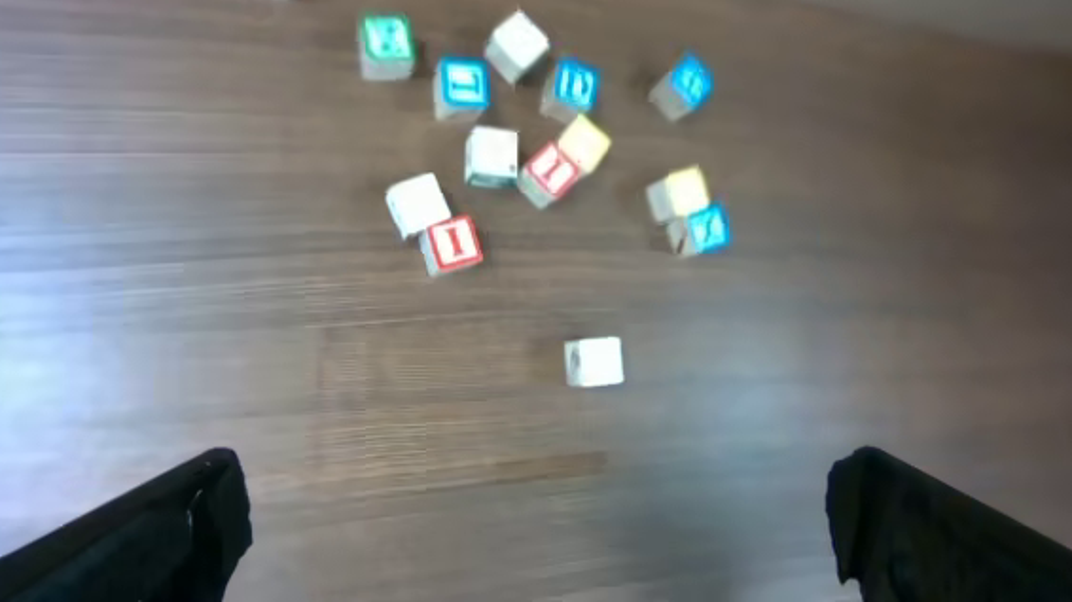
What gripper opening do I need for the blue cube at pixel (461, 74)? Measure in cm.
Answer:
About 3.7 cm.
Would the white digit cube at pixel (491, 163) go between two walls 1.7 cm apart?
Answer:
Nope.
What's the depth to the blue cube at pixel (461, 74)? Measure in cm.
Answer:
About 41.2 cm.
The white digit cube at pixel (491, 163) is how far from the camera? Measure in cm.
Answer:
About 40.9 cm.
